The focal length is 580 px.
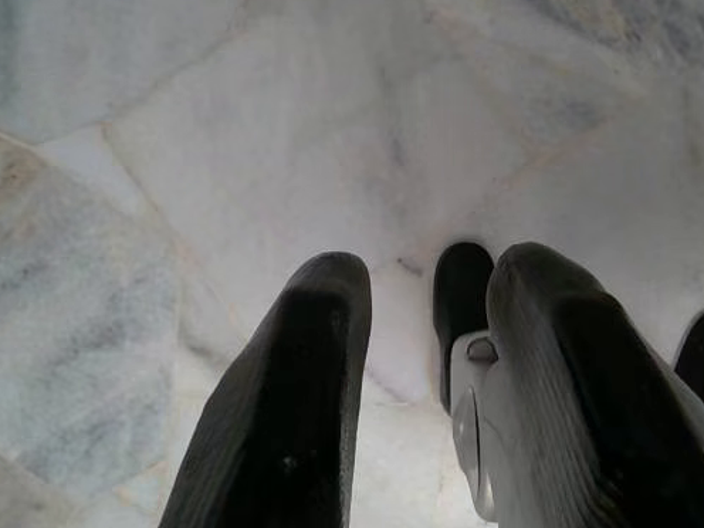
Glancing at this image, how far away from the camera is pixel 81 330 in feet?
2.337

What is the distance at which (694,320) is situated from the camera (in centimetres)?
64.9

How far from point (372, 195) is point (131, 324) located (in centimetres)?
32.2

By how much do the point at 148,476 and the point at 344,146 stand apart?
0.452m

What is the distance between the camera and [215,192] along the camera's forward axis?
685mm

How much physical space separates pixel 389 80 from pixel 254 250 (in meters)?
0.251

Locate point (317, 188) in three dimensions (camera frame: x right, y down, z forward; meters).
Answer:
(-0.040, -0.088, 0.673)

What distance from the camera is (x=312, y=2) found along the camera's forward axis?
65.8 centimetres

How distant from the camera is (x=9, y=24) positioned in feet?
2.274

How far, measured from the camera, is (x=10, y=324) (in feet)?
2.367

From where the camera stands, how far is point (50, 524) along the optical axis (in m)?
0.735

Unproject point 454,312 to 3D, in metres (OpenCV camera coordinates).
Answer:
(0.112, 0.053, 0.631)

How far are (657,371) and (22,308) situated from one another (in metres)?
0.777

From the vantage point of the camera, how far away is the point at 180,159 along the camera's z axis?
2.249 feet

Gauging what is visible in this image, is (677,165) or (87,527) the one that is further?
(87,527)

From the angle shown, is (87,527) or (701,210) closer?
(701,210)

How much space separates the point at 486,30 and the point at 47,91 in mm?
517

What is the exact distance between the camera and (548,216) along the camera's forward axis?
65.4 centimetres

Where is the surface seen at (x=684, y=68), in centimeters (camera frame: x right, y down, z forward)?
(38.3, -22.4, 63.2)

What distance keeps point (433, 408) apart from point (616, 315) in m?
0.626
